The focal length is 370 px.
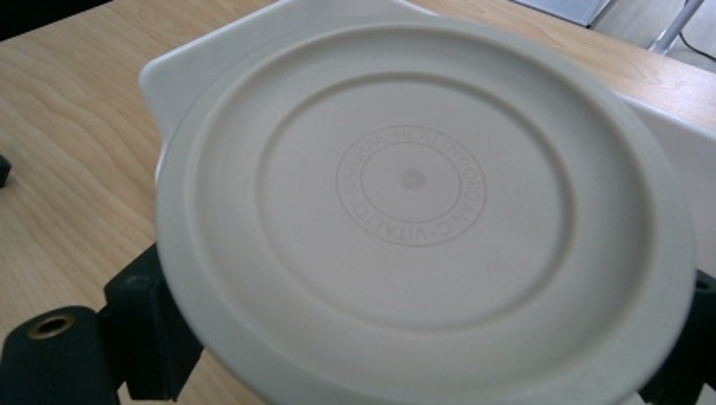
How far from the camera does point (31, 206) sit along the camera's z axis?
0.725ft

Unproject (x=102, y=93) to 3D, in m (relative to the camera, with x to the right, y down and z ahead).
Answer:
(-0.199, -0.085, 0.284)

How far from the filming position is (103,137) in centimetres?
25.6

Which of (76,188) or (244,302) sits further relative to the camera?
(76,188)

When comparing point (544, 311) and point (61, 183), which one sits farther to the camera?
point (61, 183)

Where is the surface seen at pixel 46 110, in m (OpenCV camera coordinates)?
(-0.232, -0.068, 0.272)

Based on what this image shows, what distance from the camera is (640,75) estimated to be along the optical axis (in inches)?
12.14

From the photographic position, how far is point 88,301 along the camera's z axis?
0.611 ft

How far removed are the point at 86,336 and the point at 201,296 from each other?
1.8cm

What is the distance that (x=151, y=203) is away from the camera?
0.729 ft

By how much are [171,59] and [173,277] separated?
12.8cm

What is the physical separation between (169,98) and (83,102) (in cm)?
17.4

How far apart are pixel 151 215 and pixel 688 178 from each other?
0.868ft

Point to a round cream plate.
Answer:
(423, 221)

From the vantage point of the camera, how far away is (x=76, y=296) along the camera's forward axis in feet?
0.617

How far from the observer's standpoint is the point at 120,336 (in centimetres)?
6.5

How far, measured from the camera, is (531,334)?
2.41 inches

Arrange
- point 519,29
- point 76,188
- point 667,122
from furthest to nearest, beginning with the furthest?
point 519,29 > point 76,188 > point 667,122
